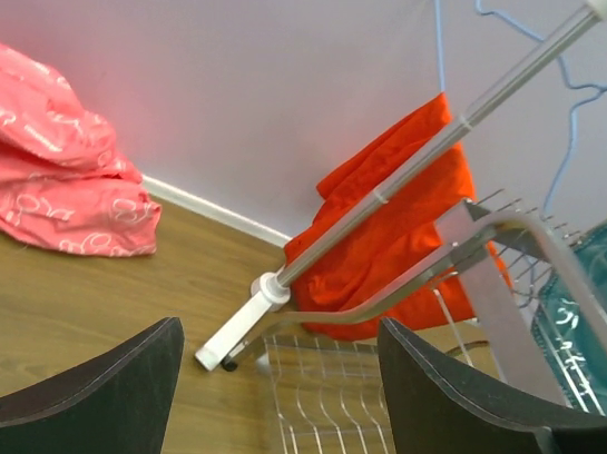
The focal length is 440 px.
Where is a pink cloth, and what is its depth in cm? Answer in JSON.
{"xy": [32, 169], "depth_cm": 47.9}
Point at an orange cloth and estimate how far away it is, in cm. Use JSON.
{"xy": [399, 234], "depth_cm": 54.7}
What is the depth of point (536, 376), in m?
0.272
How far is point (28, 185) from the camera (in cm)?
48.9
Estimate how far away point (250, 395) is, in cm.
57.2
